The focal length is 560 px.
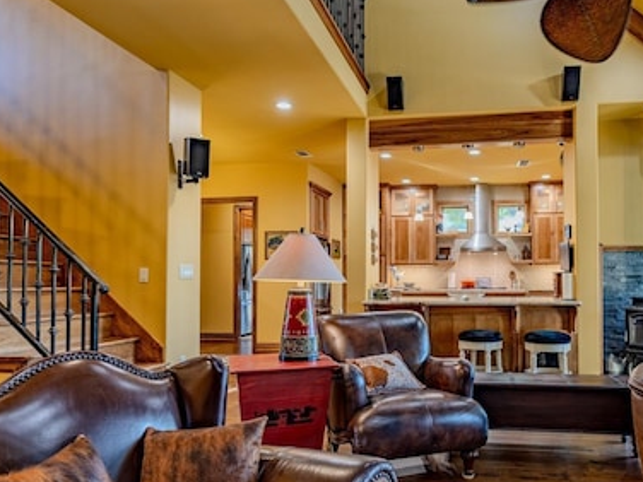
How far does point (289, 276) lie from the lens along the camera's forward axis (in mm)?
3059

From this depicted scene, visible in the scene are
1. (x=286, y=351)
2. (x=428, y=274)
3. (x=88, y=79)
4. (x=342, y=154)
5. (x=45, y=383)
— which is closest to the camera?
(x=45, y=383)

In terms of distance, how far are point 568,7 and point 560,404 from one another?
2337mm

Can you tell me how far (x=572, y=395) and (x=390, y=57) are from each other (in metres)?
4.08

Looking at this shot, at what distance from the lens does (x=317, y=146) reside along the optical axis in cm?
715

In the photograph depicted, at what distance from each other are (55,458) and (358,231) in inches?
182

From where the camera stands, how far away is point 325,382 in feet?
9.64

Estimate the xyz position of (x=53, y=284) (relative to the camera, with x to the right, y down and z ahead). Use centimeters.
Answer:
(-165, 28, 382)

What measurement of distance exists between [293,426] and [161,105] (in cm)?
303

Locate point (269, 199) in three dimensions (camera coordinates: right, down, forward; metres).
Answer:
(-0.67, -0.56, 7.92)

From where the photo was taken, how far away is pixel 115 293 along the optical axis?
4926mm

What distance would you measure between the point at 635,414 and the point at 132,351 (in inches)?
147

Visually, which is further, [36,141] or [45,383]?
[36,141]

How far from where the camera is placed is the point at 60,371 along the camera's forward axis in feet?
5.85

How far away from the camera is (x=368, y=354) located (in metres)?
3.59

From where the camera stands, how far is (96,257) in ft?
16.6

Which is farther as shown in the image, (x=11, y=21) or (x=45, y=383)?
(x=11, y=21)

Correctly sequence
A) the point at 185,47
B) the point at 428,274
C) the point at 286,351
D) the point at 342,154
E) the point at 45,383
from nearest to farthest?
1. the point at 45,383
2. the point at 286,351
3. the point at 185,47
4. the point at 342,154
5. the point at 428,274

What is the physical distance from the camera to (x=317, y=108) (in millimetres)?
5765

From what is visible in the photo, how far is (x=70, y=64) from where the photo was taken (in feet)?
17.1

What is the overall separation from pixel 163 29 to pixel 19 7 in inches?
86.5

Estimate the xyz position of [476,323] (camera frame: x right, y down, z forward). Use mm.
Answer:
(1551, 829, 5435)

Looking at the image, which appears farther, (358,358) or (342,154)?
(342,154)
